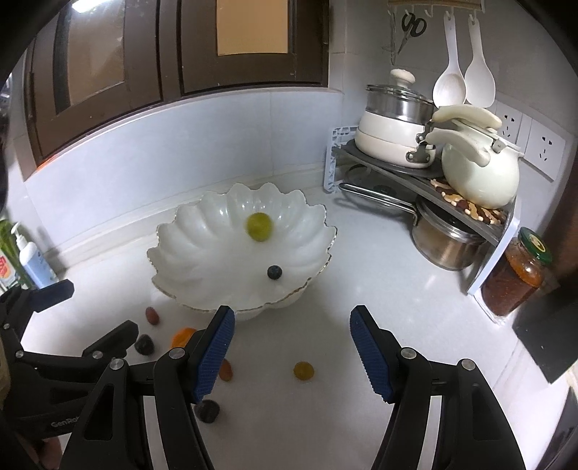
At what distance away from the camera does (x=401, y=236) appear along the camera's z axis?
1.369ft

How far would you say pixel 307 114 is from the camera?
43.6 cm

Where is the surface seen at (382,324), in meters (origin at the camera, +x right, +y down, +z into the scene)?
(0.123, 0.105, 0.276)

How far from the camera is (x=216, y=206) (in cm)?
40.3

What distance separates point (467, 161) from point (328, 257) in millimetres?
262

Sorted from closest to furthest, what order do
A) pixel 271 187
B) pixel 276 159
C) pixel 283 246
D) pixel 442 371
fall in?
pixel 442 371
pixel 283 246
pixel 271 187
pixel 276 159

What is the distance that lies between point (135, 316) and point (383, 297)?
38.5 centimetres

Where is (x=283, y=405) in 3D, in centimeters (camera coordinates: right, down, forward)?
(-1.0, 17.3, 20.1)

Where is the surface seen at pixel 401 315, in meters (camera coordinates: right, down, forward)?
(0.159, 0.097, 0.284)

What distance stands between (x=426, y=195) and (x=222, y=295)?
348mm

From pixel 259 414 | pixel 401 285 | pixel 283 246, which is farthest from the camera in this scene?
pixel 283 246

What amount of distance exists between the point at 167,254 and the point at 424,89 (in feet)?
1.843

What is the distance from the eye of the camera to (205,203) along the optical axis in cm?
39.5

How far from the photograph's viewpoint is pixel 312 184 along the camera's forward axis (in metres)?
0.551

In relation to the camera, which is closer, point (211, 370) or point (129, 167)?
point (211, 370)

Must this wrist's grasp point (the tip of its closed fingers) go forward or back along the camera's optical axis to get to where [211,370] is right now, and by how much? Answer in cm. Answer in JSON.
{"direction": "back", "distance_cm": 5.2}

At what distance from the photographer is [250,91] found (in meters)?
0.373

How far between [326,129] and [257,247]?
336mm

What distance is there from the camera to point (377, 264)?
36.0cm

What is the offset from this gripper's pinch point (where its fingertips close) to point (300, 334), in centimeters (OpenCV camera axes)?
(1.0, 7.3, 14.1)

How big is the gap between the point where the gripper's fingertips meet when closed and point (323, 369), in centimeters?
15.4

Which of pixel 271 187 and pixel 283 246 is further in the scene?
pixel 271 187

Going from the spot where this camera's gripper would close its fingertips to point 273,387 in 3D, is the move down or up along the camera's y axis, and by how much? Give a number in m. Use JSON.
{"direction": "down", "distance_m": 0.122}

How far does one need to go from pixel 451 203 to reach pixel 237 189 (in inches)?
14.98

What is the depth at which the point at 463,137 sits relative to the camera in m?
0.203

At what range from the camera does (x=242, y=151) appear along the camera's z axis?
431 millimetres

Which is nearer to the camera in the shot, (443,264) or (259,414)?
(259,414)
